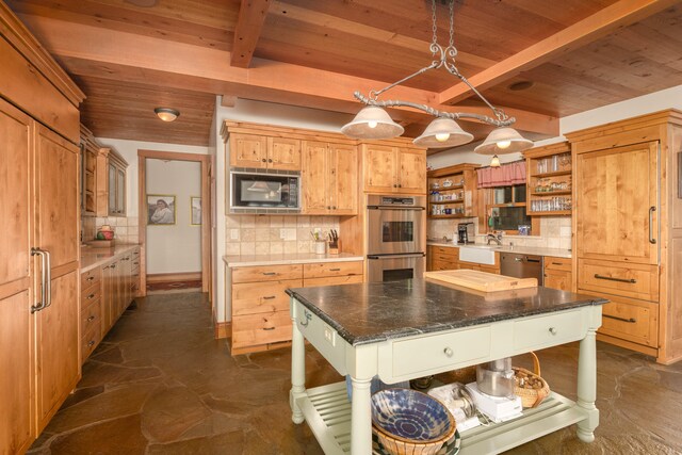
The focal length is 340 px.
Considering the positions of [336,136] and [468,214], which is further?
[468,214]

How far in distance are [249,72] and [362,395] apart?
2457 mm

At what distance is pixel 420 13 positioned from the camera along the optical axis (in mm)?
2178

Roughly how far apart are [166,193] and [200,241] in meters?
1.24

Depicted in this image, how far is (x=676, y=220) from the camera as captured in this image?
307 centimetres

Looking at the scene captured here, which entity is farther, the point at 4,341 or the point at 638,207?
the point at 638,207

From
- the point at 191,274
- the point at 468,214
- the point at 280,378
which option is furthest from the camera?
the point at 191,274

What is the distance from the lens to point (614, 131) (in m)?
3.31

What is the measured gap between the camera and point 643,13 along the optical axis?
199 cm

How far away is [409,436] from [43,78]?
8.89ft

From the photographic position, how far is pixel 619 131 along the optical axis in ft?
10.7

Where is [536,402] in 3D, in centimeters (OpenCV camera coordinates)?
(108, 97, 191)

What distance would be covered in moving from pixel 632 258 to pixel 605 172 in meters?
0.86

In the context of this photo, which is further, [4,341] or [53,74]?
[53,74]

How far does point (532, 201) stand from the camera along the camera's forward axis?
4.47m

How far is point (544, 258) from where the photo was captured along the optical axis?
12.7 ft

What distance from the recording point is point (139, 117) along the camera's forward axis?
434cm

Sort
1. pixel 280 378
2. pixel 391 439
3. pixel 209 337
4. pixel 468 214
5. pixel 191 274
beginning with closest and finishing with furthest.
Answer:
pixel 391 439 < pixel 280 378 < pixel 209 337 < pixel 468 214 < pixel 191 274

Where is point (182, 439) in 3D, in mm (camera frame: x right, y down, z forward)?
(-909, 1218, 1977)

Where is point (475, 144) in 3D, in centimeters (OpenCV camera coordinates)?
(214, -132, 547)

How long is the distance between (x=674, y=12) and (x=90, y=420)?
456 cm

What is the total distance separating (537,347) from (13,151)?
8.80ft

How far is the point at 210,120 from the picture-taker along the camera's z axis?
4508mm
